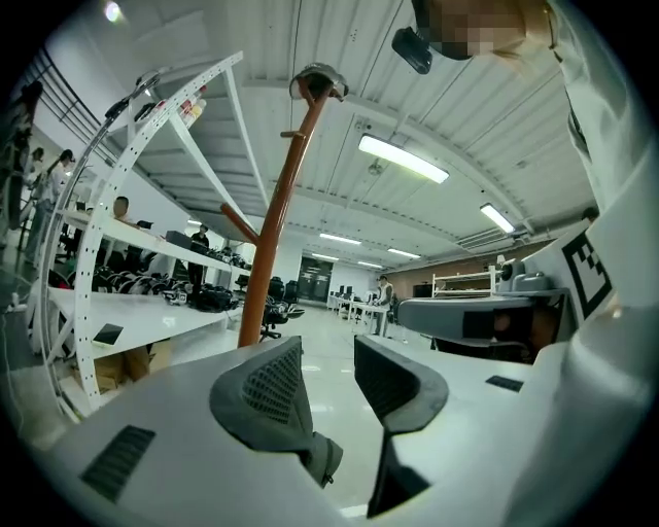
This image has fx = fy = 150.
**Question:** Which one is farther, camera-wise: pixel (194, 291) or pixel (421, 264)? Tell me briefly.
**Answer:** Pixel (421, 264), I'd say.

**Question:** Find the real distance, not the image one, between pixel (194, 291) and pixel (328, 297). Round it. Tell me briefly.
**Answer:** I get 3.8 m.

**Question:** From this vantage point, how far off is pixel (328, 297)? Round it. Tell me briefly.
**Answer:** About 4.6 m.

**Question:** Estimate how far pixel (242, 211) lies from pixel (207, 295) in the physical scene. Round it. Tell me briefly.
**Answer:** I'd say 1.4 m.

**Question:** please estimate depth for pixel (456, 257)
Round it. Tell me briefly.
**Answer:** Estimated at 3.7 m.

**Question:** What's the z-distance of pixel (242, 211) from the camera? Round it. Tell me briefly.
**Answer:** That's 1.9 m.

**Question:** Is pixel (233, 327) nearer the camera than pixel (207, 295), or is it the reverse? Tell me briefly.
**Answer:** The closer one is pixel (207, 295).

